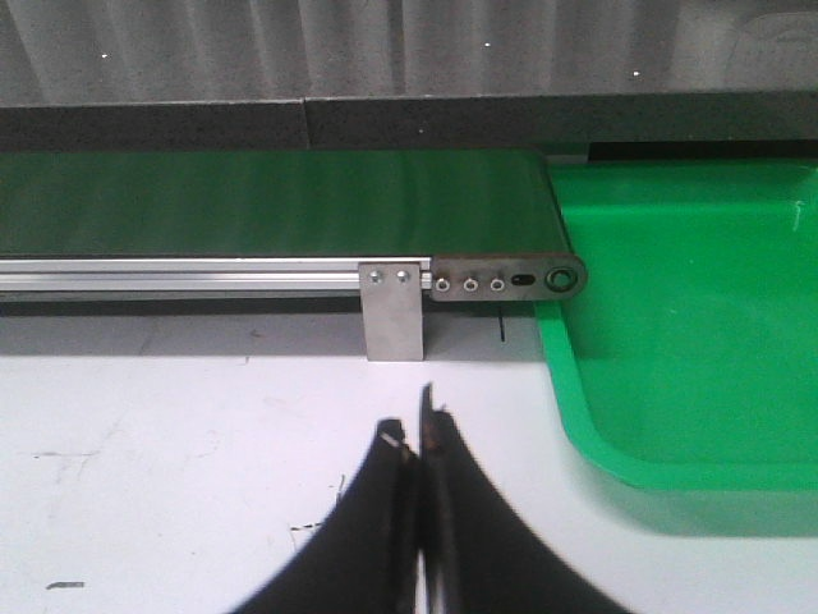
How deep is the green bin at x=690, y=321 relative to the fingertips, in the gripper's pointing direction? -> 0.259 m
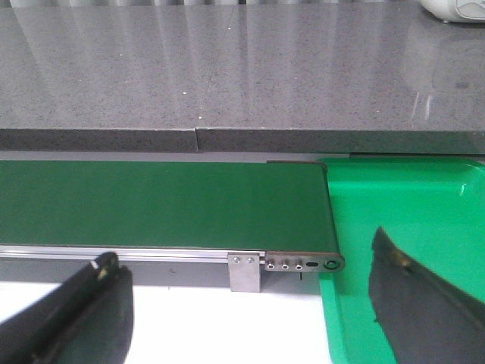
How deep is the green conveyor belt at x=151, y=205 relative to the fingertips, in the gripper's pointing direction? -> 0.304 m
